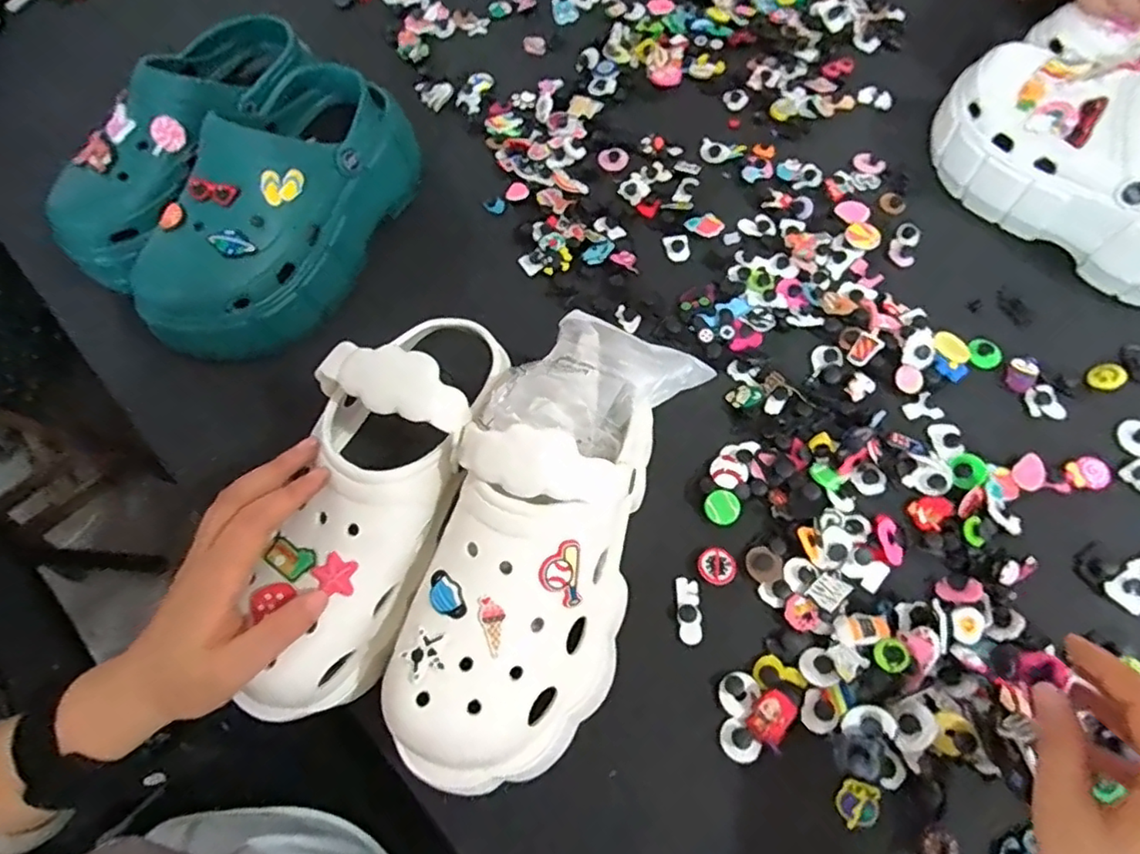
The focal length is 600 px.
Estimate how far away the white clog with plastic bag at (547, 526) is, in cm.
35.4
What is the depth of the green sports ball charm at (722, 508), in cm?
41.8
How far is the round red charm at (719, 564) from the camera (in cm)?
40.4
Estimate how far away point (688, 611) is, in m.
0.390
